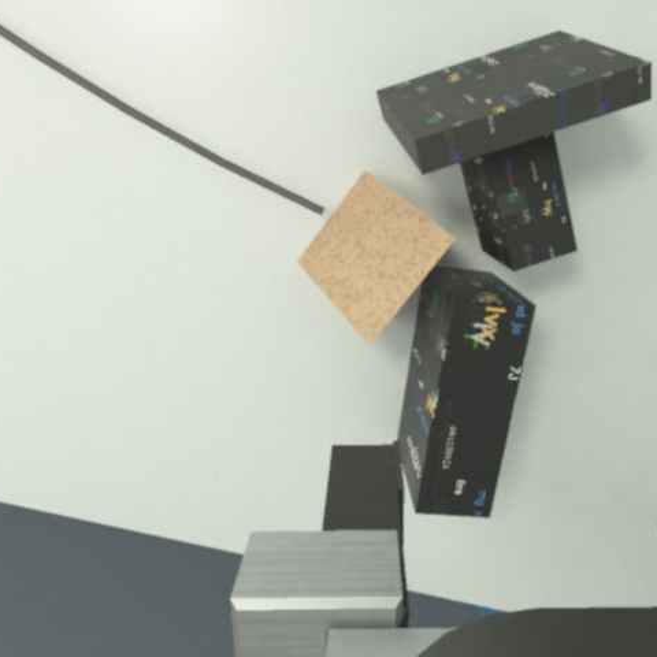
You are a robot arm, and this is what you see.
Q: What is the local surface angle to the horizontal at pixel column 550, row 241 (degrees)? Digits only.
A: 0
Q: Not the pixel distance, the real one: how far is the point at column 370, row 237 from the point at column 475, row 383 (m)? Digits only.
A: 0.113
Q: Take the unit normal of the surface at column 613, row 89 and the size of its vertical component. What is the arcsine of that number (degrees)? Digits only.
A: 72
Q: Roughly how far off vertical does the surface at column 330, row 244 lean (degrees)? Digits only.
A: 33
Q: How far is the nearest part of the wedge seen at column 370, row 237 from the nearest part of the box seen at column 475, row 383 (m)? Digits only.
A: 0.018
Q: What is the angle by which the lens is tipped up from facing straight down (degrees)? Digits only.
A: 18
